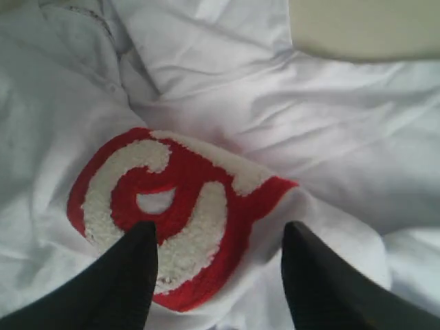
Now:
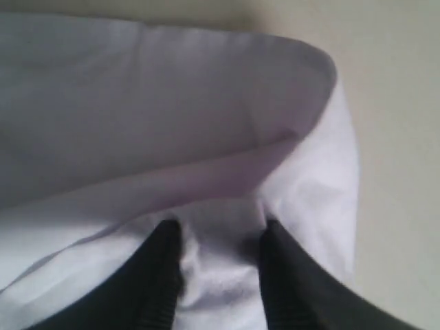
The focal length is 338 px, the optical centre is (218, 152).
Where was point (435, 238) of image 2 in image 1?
out of view
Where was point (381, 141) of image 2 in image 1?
out of view
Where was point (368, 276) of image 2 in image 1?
out of view
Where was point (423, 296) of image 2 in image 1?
out of view
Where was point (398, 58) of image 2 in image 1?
out of view
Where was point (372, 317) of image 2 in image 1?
on the gripper
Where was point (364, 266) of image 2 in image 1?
out of view
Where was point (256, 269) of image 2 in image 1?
moved
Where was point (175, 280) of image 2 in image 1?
on the gripper
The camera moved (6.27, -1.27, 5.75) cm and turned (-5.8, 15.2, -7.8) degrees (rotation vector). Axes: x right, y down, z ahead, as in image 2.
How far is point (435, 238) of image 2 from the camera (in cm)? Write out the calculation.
In image 1: out of view, so can't triangulate
Depth by eye ≈ 15.6 cm
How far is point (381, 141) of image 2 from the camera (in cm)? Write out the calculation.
In image 1: out of view, so can't triangulate
Depth by eye ≈ 15.6 cm
